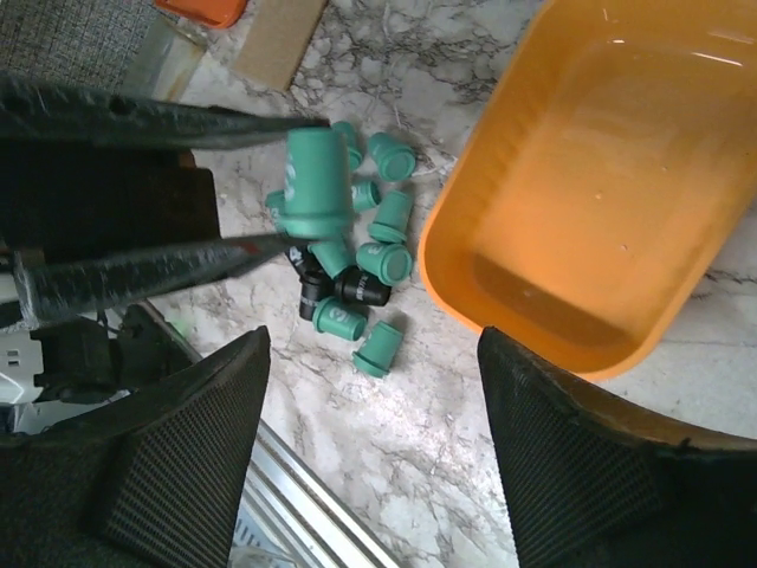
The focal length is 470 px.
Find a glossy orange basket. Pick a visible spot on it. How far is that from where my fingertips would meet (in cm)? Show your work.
Where the fingertips would meet: at (363, 343), depth ≈ 14.9 cm
Glossy orange basket: at (600, 184), depth ≈ 33.2 cm
Forward = object depth - fingertip depth = 33.2 - 14.9 = 18.3 cm
Right of the fingertips ≈ 16.3 cm
Down from the fingertips ≈ -9.2 cm
Straight-line distance = √(forward² + right² + down²) = √(18.3² + 16.3² + (-9.2)²) = 26.2 cm
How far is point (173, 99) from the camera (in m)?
0.641
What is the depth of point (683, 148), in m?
0.307
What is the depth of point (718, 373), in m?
0.288
